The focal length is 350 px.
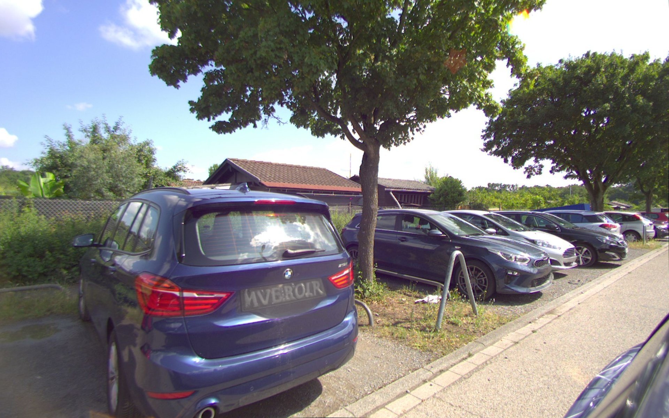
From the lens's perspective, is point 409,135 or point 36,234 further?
point 36,234

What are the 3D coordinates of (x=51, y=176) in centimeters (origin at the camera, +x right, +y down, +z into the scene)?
(-1126, -113, 1401)

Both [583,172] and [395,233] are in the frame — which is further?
[583,172]

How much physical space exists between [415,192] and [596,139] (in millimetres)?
7874

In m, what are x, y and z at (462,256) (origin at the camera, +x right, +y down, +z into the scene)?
(2.25, 0.85, 5.88)

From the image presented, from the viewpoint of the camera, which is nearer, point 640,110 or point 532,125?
point 640,110

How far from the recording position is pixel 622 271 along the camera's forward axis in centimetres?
828

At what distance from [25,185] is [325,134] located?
11.3 meters

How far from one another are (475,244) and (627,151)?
13.9 metres

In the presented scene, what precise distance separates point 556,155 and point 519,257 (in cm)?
1281

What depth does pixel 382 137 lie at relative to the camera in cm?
545

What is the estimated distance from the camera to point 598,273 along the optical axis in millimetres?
7970

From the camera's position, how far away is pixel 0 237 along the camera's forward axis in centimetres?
600

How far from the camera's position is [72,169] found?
11.8m

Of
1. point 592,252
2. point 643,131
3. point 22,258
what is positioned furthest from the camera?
point 643,131

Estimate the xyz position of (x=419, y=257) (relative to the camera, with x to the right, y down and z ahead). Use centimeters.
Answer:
(171, 97, 661)

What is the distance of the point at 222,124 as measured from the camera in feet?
17.9

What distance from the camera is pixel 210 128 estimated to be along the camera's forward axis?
17.8 feet

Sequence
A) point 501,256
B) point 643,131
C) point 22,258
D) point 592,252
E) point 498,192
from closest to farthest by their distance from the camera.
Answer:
point 501,256
point 22,258
point 592,252
point 643,131
point 498,192

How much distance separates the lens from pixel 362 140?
5366 mm

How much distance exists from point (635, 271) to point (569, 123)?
7304mm

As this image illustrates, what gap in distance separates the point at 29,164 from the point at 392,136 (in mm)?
15994

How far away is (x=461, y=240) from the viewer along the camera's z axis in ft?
19.7
